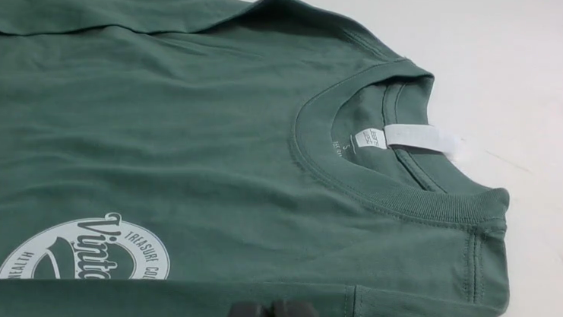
The range from the camera to pixel (119, 210) is 0.370 m.
Looking through the camera, pixel (291, 115) is about 0.461 m away.
From where the picture was taken, pixel (334, 194) is about 0.388 m away.
The distance between the lens and pixel (210, 258) is 0.340 m.
When pixel (175, 268) and pixel (265, 160) are compared by distance to the camera, the closer is pixel (175, 268).
In camera coordinates, pixel (247, 189) has a depth of 0.387 m.
As the crow flies, pixel (119, 210) to pixel (334, 194) is 0.119 m.
